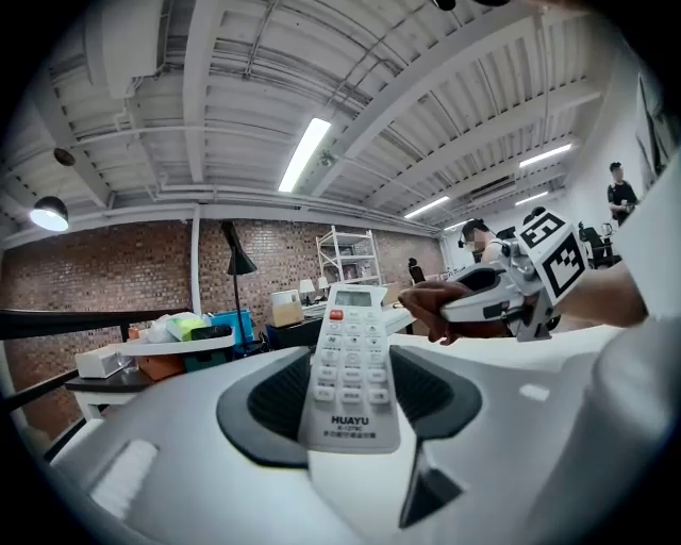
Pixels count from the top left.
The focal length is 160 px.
Measure the straight-line distance from the surface at <392, 203> to the surface at <354, 199>.
[A] 0.59 metres
[B] 2.31 metres
[C] 1.17 metres
C
Identify whichever of the surface at <354, 199> and the surface at <233, 296> lies farther from the camera.
[A] the surface at <354, 199>
[B] the surface at <233, 296>
A
I'm trying to tell which is farther from the camera, the surface at <392, 203> or the surface at <211, 264>.
[A] the surface at <392, 203>
[B] the surface at <211, 264>
A
I want to know how far the surface at <301, 216> is from the camera.
[A] 3.09 metres
[B] 4.51 metres
A
